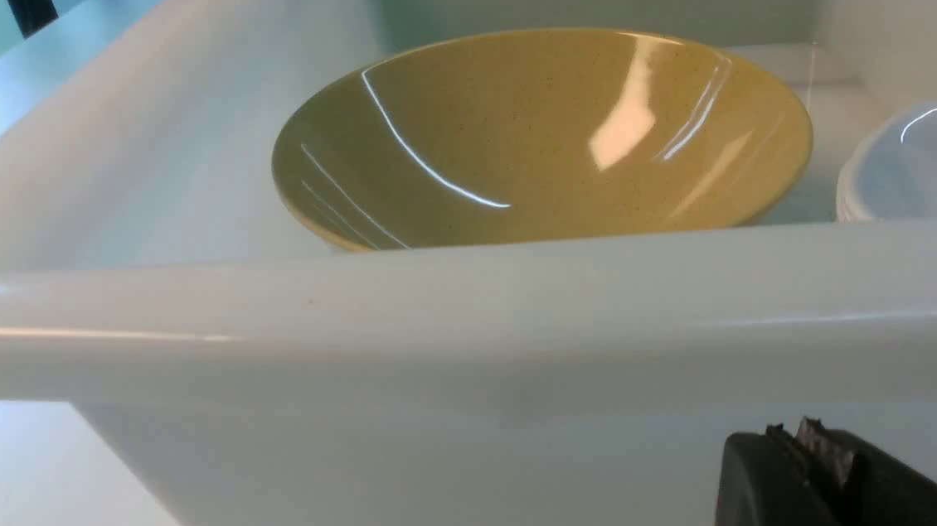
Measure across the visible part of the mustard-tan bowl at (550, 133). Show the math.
True size ≈ 19.8 cm
Edge pixels: (273, 154), (807, 116)
Size in pixels = sqrt((807 - 273)^2 + (154 - 116)^2) = 535 px
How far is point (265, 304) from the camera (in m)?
0.131
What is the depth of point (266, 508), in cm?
18.4
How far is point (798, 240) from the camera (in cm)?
13.2
